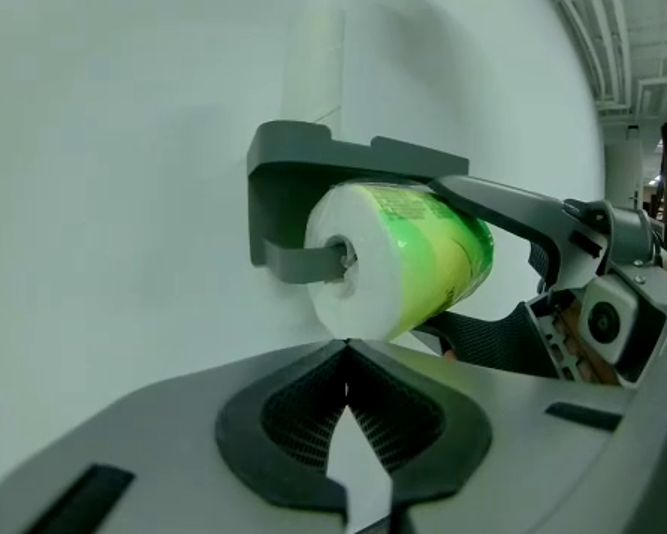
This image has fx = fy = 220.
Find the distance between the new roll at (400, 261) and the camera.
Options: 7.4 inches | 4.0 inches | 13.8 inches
4.0 inches

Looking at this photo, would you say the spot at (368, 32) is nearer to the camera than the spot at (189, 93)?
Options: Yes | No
No

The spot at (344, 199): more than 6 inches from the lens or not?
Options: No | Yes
No

